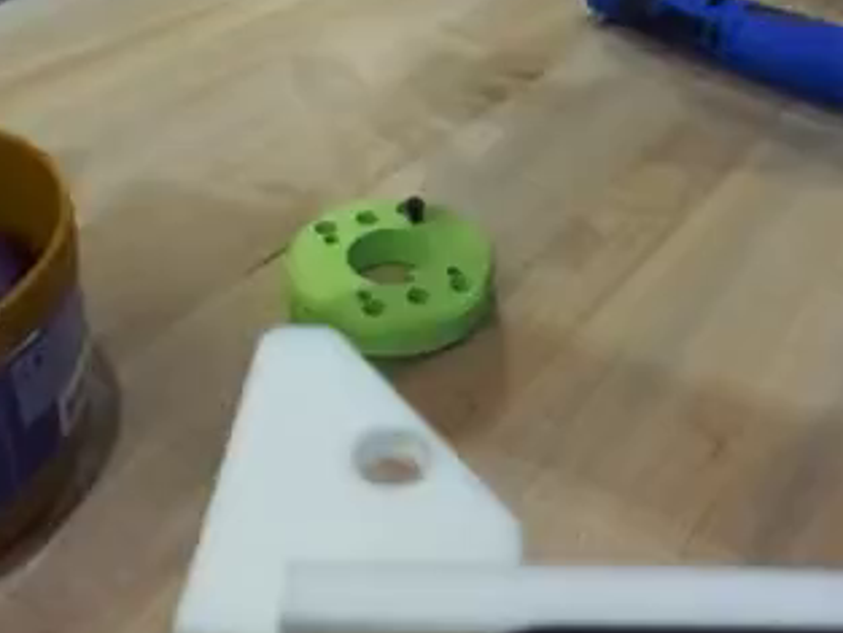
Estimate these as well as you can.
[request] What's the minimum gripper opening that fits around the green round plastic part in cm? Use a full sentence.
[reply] Width-wise, the green round plastic part comes in at 8.3 cm.
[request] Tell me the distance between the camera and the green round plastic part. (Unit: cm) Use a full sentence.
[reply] By my estimate, the green round plastic part is 43.0 cm from the camera.
